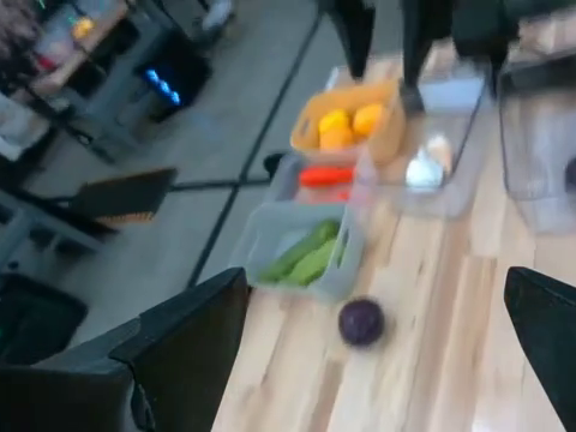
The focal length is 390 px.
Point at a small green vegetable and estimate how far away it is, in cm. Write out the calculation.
Position in the image: (322, 234)
Edge pixels: (263, 281), (337, 222)
Size in pixels = √((337 - 263)² + (281 - 222)²) = 95 px
Real size ≈ 15.7 cm
Depth = focal length · real size / size in pixels = 390 · 15.7 / 95 = 64.5 cm
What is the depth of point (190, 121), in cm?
331.0
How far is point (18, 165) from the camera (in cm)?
427.8
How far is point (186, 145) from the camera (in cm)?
311.1
